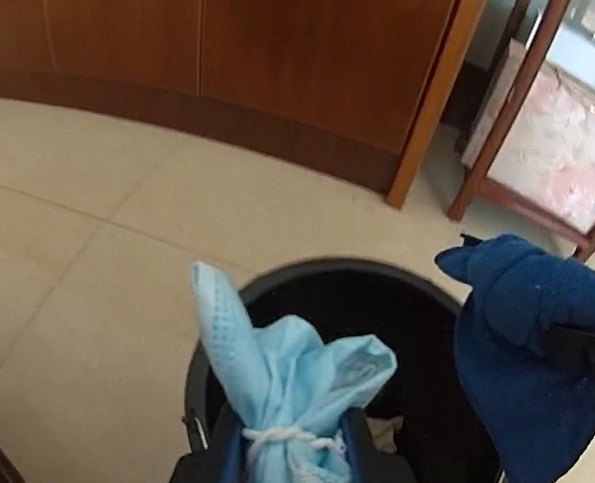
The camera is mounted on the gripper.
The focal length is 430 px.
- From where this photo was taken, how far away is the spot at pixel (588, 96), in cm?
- 57.0 cm
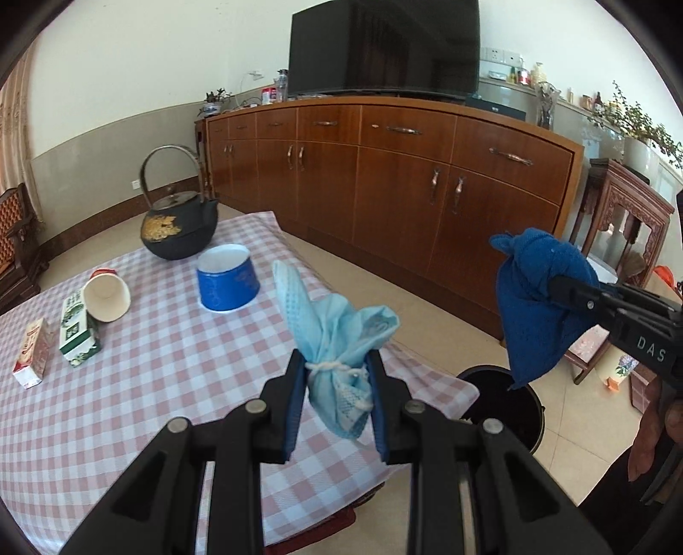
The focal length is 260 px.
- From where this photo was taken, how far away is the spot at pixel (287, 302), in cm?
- 10.1 cm
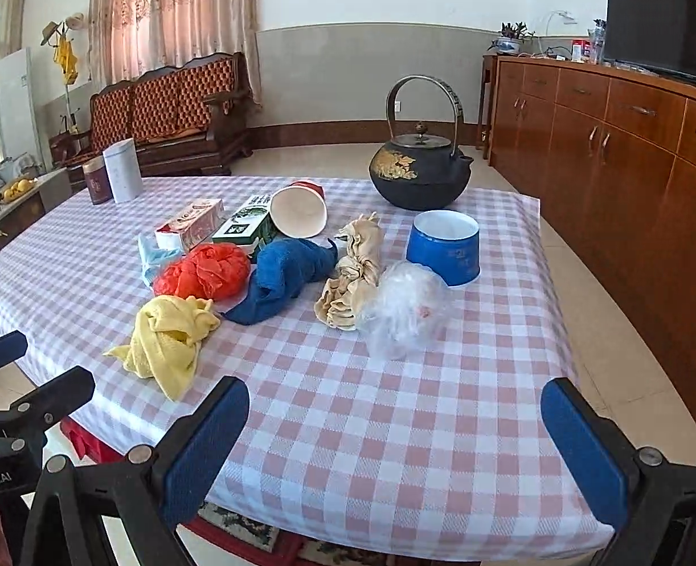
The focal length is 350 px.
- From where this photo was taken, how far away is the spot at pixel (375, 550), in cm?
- 21.7 cm
